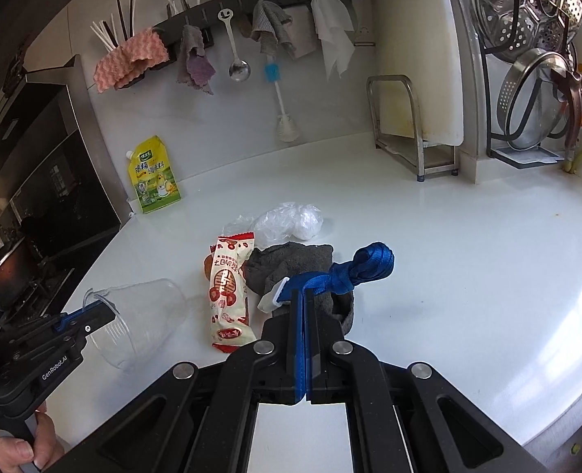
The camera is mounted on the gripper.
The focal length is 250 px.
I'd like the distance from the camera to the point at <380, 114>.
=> 46.5 cm.
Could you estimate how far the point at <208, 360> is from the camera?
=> 19.1 cm.
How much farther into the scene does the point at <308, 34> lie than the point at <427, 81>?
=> 13.6 cm.
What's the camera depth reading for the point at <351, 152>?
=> 54.1 cm.
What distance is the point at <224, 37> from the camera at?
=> 39.9 cm.
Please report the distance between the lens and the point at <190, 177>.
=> 57.8 cm.
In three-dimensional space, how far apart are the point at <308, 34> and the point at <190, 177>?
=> 43.1 cm.
